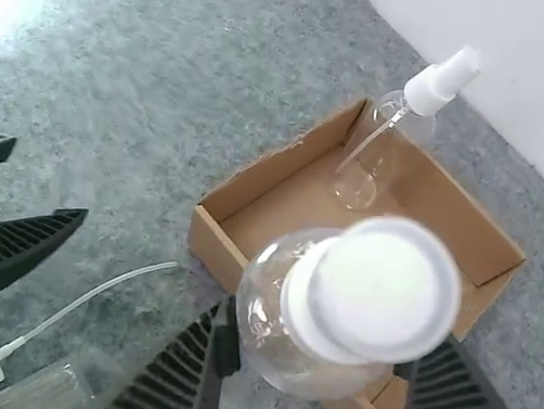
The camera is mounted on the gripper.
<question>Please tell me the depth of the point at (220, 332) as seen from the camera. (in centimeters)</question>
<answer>11.8 centimeters</answer>
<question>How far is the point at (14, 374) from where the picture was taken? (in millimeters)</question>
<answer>271 millimeters</answer>
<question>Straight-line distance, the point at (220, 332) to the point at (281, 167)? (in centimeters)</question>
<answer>24.7 centimeters</answer>
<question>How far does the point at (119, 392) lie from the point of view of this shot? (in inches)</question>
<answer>3.6 inches</answer>
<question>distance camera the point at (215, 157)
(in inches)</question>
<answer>14.9 inches</answer>
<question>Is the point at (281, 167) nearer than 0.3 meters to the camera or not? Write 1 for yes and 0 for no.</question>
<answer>0</answer>
